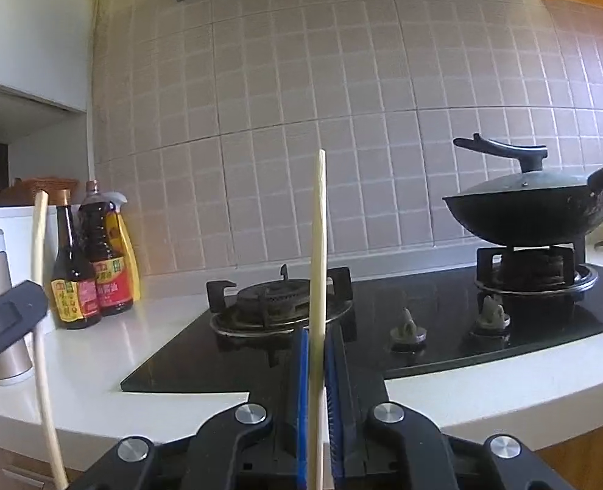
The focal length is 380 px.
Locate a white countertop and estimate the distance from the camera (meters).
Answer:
(105, 360), 0.451 meters

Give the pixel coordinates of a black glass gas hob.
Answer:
(440, 336)

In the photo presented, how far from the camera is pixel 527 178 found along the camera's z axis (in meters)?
0.476

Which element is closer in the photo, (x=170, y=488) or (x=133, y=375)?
(x=170, y=488)

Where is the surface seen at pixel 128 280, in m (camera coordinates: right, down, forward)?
(-0.386, 0.078, 0.769)

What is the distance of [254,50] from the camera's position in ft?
2.618

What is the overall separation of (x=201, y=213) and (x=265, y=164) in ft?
0.610

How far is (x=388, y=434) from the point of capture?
0.241 feet

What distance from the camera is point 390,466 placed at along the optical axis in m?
0.067

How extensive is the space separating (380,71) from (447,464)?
0.856 m

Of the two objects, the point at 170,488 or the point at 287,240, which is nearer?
the point at 170,488

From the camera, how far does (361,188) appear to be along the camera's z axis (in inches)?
31.99

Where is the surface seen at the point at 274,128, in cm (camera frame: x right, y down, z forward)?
(-6.2, -26.0, 81.5)

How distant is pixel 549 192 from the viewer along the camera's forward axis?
397mm

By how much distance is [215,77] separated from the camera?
0.812m

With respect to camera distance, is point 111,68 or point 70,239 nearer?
point 70,239

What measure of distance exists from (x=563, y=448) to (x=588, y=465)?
2.55 inches

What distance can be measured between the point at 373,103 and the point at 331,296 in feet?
1.549

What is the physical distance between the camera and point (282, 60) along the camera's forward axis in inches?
31.34

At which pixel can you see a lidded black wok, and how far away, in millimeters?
(525, 214), 436 millimeters
